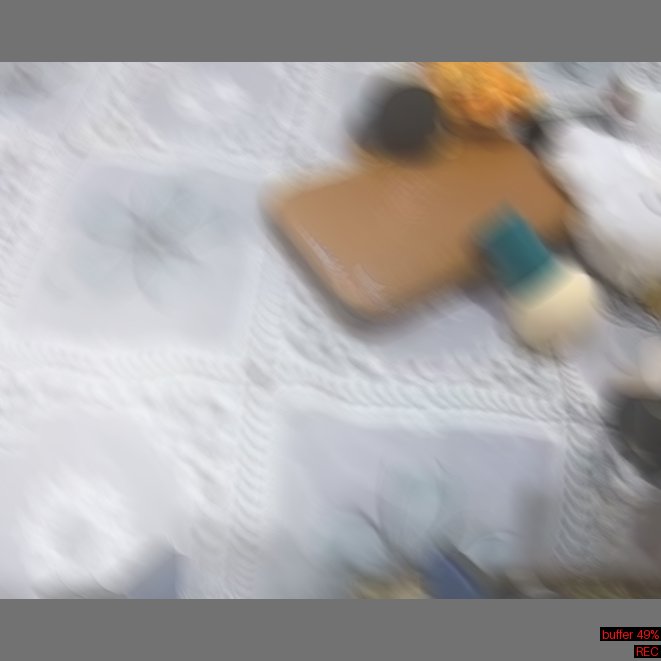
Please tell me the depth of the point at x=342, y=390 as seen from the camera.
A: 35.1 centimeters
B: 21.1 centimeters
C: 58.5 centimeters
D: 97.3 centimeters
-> B
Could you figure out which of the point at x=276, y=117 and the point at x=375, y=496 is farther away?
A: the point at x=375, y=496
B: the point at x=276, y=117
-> B
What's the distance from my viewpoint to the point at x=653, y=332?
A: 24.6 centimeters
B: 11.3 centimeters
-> A
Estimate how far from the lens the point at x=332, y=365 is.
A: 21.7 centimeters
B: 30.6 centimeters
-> A
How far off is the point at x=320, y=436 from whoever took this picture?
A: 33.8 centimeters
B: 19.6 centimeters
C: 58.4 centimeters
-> B
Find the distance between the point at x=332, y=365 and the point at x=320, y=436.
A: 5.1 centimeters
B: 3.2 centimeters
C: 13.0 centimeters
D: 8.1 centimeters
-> B
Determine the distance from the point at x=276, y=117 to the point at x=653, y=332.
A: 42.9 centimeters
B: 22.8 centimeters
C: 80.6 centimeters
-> B
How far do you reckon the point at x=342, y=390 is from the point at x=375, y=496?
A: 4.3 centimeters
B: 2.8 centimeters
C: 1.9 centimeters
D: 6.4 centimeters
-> A
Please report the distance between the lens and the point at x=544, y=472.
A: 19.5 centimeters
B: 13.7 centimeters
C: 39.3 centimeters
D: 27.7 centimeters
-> A
